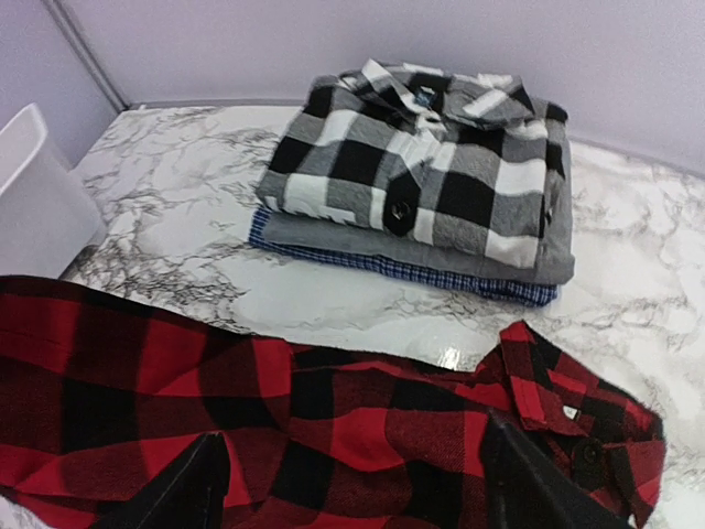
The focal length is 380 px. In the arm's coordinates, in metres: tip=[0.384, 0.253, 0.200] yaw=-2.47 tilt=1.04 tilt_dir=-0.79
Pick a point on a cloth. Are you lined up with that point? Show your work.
Cloth: at (430, 157)
Going straight down, the gripper lands at: (396, 469)
Gap right in the picture: about 0.049 m
Gap up in the picture: about 0.202 m
Picture right, in the arm's axes = (cos(yaw), sin(yaw)) = (cos(-2.47), sin(-2.47)) = (-0.783, -0.622)
Picture up, in the arm's axes = (-sin(yaw), cos(yaw)) = (0.622, -0.783)
Move = gap right * picture right + gap up * picture up = 0.049 * (-0.783, -0.622) + 0.202 * (0.622, -0.783) = (0.087, -0.189) m
New position = tip + move = (0.384, 0.253) + (0.087, -0.189) = (0.471, 0.064) m
Length of the move = sqrt(0.087^2 + (-0.189)^2) = 0.208 m
Lined up (within 0.02 m)? 0.208 >= 0.02, so no
